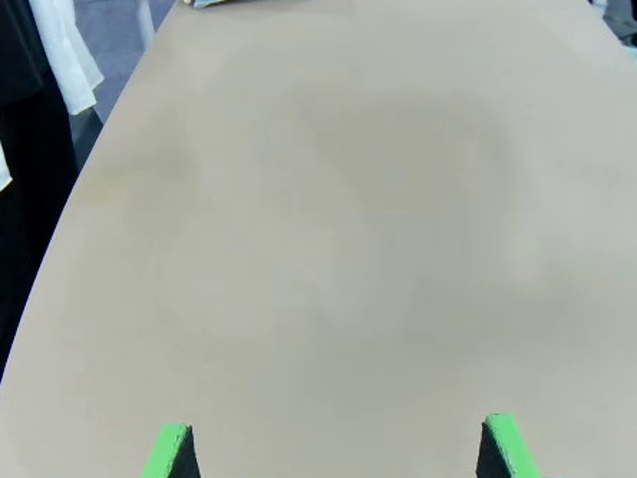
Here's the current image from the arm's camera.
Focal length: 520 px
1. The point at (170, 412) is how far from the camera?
around 28.8 centimeters
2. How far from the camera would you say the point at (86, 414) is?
around 28.8 centimeters
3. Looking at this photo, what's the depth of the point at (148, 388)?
around 29.9 centimeters
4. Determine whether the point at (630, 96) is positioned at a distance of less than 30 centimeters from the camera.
nope
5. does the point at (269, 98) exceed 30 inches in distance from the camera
nope
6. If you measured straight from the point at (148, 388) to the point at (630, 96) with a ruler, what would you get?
around 55.9 centimeters
